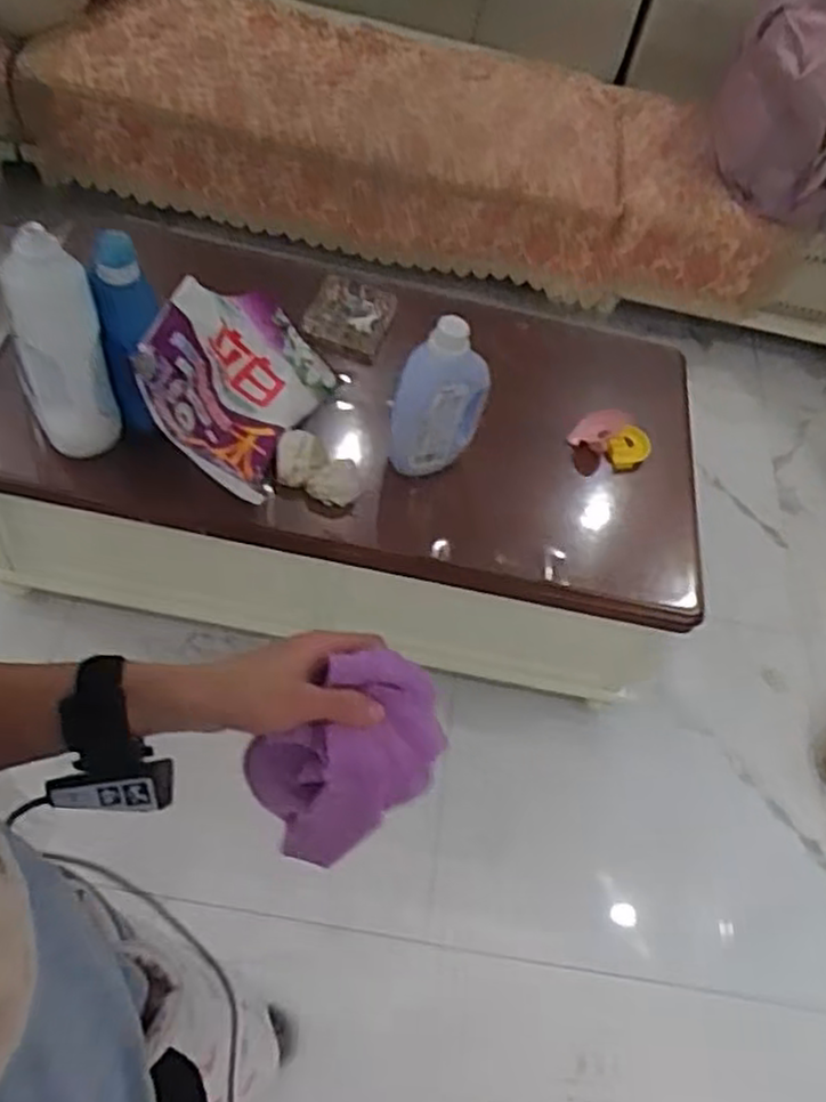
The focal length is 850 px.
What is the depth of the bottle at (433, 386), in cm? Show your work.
Opposite edges: (461, 317), (408, 477)
True span ≈ 26.9 cm
Span in pixels = √((461 − 408)² + (477 − 317)²) = 169 px
Distance = focal length × true span / span in pixels = 850 × 26.9 / 169 = 135.3 cm
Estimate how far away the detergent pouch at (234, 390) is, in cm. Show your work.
Opposite edges: (158, 313), (312, 415)
True span ≈ 30.1 cm
Span in pixels = √((312 − 158)² + (415 − 313)²) = 185 px
Distance = focal length × true span / span in pixels = 850 × 30.1 / 185 = 138.3 cm
